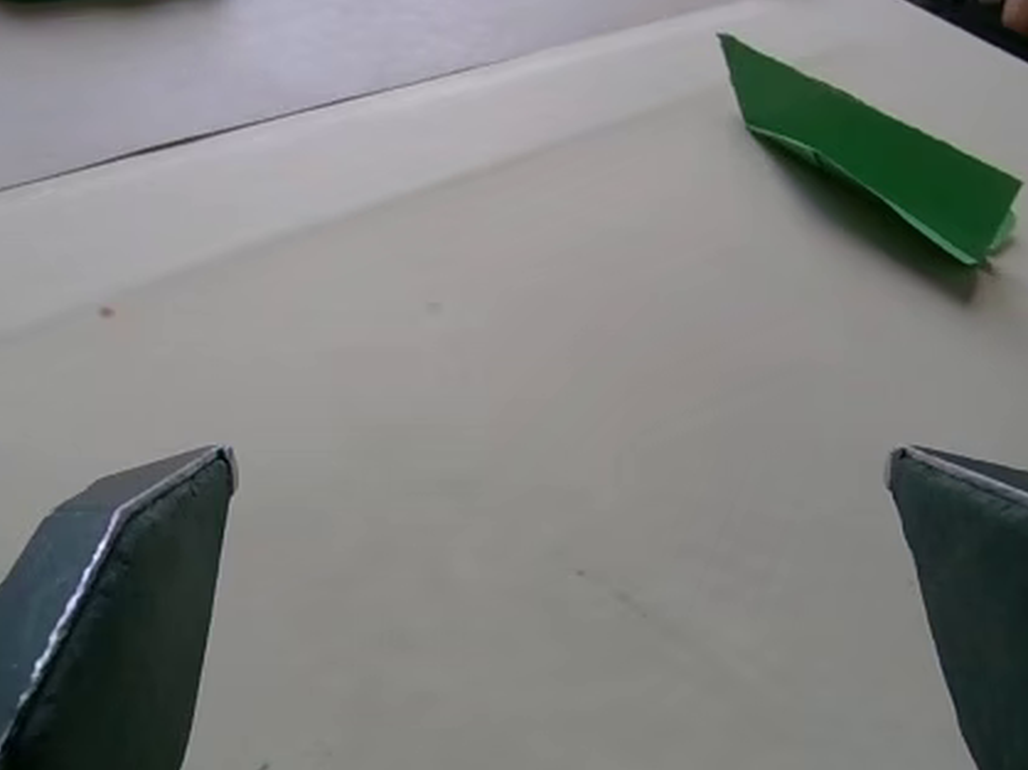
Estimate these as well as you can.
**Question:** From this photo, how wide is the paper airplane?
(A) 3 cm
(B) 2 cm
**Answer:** (A) 3 cm

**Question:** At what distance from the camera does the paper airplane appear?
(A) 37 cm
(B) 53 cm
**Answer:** (A) 37 cm

